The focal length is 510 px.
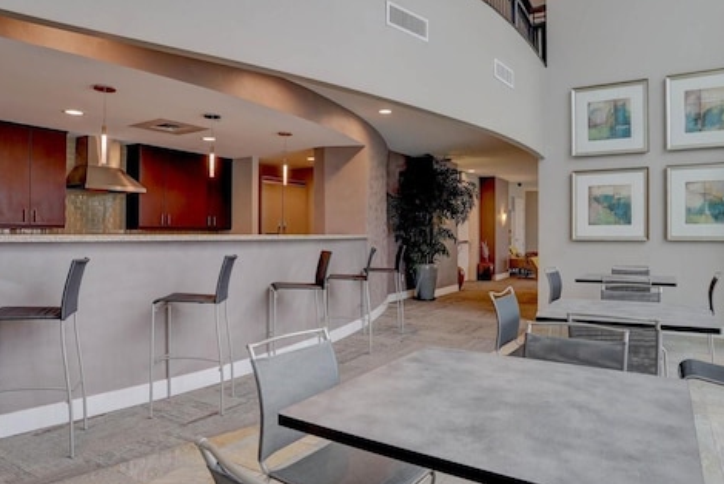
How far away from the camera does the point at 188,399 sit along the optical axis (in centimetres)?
381

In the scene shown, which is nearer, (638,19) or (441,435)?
(441,435)

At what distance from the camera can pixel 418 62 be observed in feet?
14.8

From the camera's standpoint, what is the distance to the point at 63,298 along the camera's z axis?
2.80 metres

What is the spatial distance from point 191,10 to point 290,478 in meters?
2.64

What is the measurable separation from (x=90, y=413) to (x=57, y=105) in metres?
3.03

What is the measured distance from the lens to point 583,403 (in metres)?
1.47

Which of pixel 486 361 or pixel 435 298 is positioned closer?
pixel 486 361

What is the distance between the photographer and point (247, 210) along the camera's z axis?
8.26 metres

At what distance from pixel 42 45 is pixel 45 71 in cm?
63

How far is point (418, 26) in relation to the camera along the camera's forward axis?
14.8 feet

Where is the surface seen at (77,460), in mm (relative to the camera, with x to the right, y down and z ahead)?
(-1512, 1158, 2787)

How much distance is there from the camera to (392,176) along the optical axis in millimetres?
8800

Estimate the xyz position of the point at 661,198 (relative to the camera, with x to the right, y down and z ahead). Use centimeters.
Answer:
(362, -53, 616)

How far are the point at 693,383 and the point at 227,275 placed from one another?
377 centimetres

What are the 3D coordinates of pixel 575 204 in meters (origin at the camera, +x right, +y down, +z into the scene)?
(2.80, -0.50, 6.69)

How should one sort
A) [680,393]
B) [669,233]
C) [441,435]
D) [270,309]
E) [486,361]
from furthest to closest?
[669,233]
[270,309]
[486,361]
[680,393]
[441,435]

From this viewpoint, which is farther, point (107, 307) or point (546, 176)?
point (546, 176)

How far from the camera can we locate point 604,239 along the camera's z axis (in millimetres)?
6513

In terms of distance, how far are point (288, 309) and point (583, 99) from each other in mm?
4701

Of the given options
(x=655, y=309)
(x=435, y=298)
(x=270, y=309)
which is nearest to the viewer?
(x=655, y=309)

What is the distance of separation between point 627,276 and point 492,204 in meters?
7.79

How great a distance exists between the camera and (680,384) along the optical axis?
1636 mm
